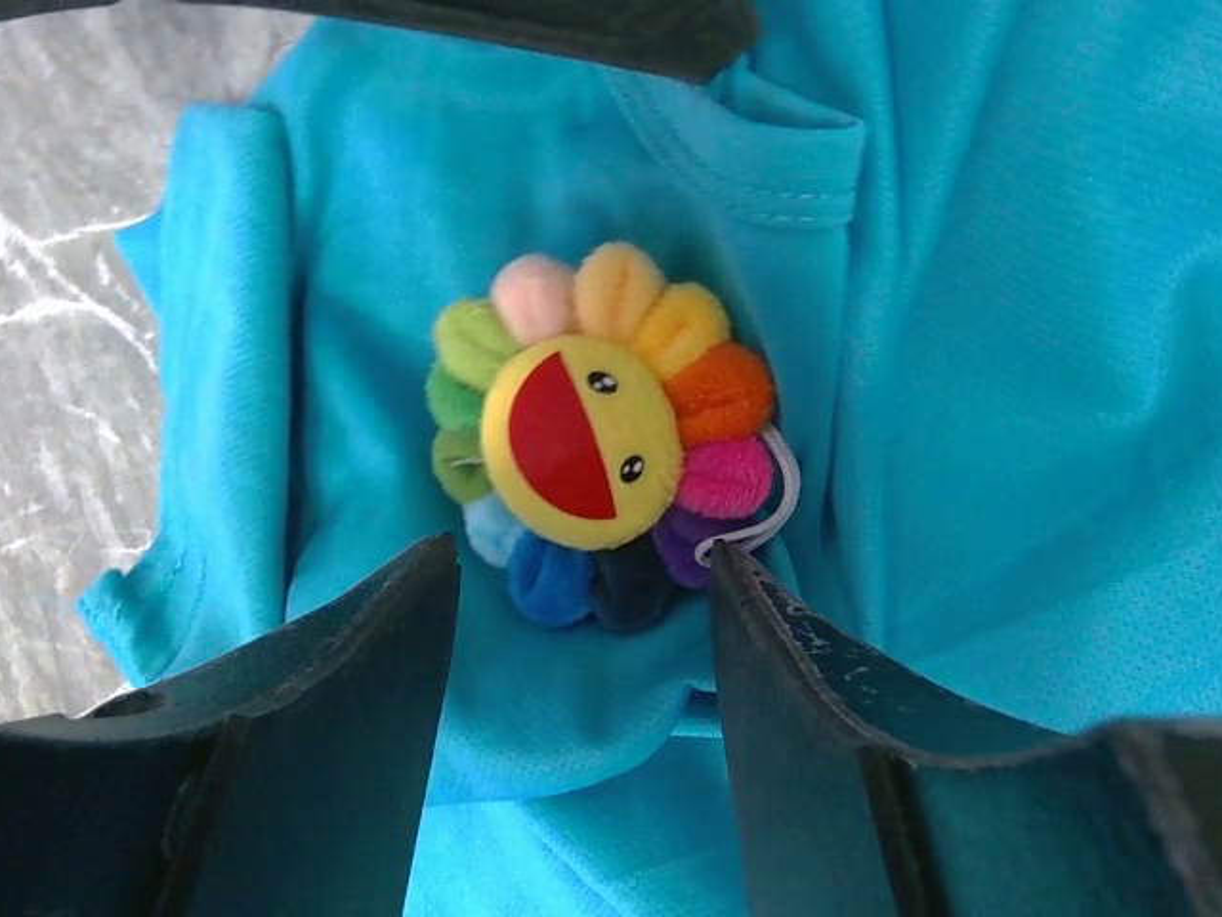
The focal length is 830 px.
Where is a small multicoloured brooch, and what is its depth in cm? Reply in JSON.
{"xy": [610, 449], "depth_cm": 14.0}
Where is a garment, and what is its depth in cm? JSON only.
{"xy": [1049, 218], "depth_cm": 12.2}
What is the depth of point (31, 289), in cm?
25.5
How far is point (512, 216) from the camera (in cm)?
17.3
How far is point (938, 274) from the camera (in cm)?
13.1
